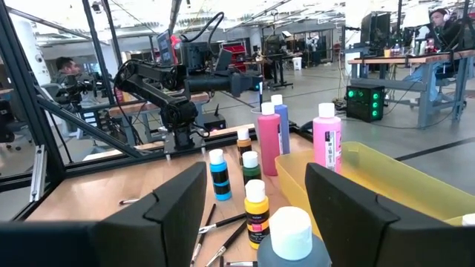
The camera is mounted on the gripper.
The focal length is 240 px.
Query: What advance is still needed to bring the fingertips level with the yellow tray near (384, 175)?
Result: About 11.3 inches along the axis.
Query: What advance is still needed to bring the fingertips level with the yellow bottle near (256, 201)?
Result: About 6.9 inches along the axis.
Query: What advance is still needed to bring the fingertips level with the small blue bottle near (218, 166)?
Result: About 12.2 inches along the axis.
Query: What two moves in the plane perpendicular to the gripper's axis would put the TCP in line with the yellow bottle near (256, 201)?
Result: In the tool frame, pointing the fingers straight at the yellow bottle near (256, 201) calls for a shift of 0.6 inches right and 5.8 inches down.
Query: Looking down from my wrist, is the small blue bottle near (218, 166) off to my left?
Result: Yes.
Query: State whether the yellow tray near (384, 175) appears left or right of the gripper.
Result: Easy: right.
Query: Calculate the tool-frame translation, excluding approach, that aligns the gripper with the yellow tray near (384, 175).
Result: The alignment correction needed for the yellow tray near (384, 175) in the gripper frame is 10.2 inches right and 6.8 inches down.
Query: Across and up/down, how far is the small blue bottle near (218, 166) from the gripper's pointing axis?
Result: Move the gripper 1.8 inches left and 6.6 inches down.
